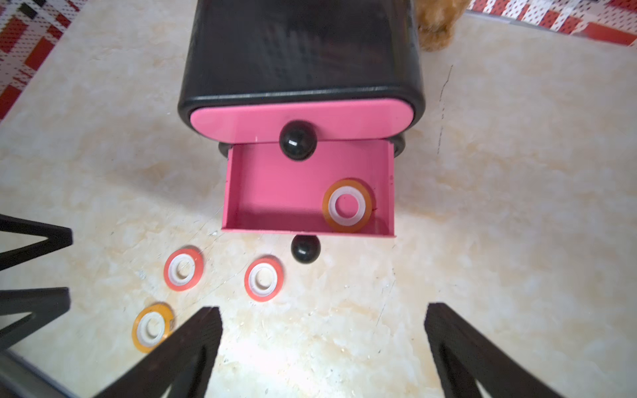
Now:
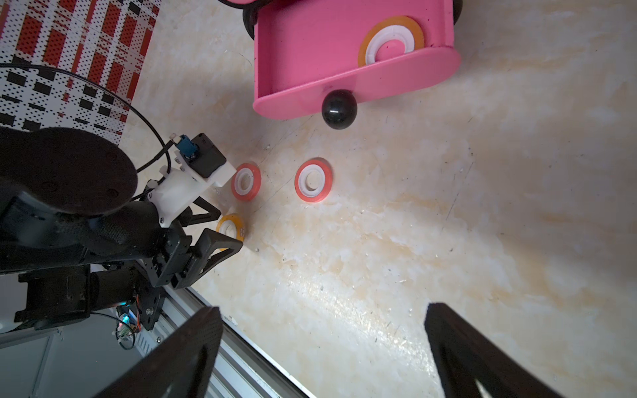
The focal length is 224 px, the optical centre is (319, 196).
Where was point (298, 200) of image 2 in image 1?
[246, 296]
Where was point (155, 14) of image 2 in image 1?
[62, 25]
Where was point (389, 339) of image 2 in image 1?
out of view
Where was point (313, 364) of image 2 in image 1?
out of view
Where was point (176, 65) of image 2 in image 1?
[92, 104]
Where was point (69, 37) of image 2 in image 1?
out of view
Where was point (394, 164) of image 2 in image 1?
[338, 273]
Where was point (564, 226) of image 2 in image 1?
hidden
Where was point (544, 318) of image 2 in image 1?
out of view
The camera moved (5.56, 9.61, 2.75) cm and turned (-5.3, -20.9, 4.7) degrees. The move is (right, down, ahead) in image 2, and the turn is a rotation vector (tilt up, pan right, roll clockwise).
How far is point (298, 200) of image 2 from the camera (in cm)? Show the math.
In image 1: (246, 296)
Lens distortion: small, but non-square pixels can throw off triangulation
Depth by eye ≈ 30.4 cm
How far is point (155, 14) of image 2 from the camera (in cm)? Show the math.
In image 1: (62, 25)
Lens distortion: small, but non-square pixels can throw off triangulation
Depth by eye ≈ 59.0 cm
